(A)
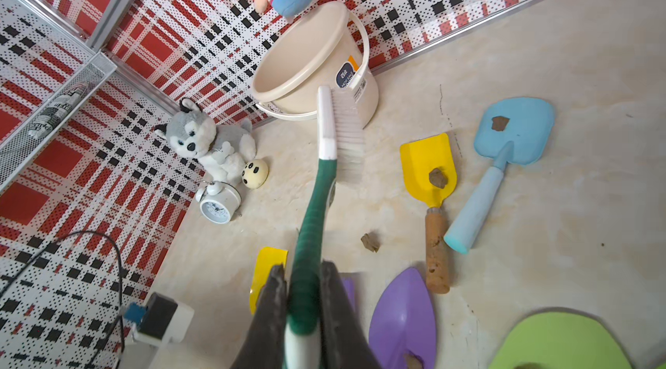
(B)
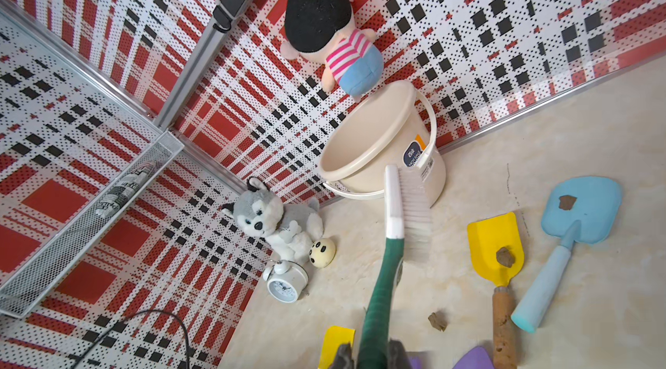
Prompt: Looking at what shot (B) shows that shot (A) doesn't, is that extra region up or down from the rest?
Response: up

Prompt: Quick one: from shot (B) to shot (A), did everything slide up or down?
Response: up

